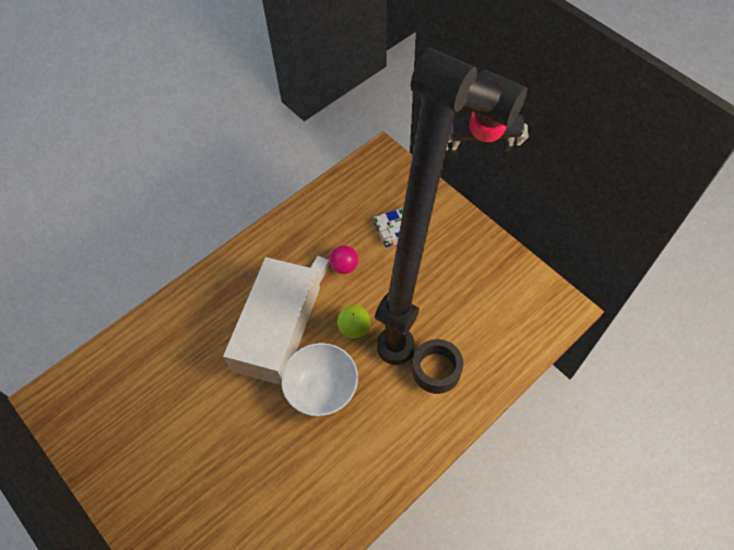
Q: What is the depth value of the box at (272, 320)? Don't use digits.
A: One hundred thirty-eight centimetres.
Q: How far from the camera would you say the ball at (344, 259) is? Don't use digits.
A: One hundred forty-eight centimetres.
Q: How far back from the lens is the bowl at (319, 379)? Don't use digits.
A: One hundred forty centimetres.
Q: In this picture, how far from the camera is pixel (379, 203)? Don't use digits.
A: One hundred sixty-three centimetres.
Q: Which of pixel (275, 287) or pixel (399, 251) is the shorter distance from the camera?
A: Pixel (399, 251).
